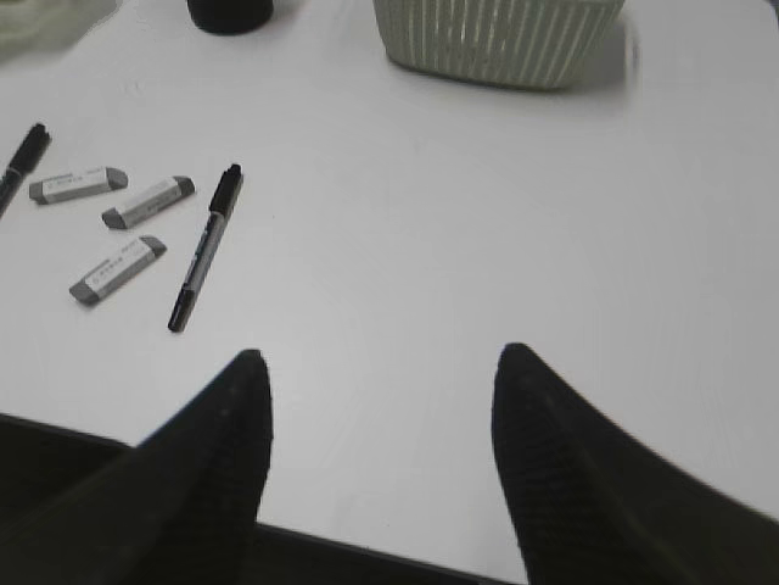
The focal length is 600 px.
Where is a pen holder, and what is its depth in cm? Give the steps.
Location: (515, 43)
Opposite edges: (385, 45), (598, 45)
Size in the image = 598 - 385 = 213 px
Physical size: about 17.1 cm
Depth = focal length * physical size / size in the image = 600 * 17.1 / 213 = 48.2 cm
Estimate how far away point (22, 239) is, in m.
0.41
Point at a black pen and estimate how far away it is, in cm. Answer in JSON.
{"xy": [225, 195], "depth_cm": 42.7}
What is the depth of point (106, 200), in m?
0.43
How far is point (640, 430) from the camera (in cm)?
34.6
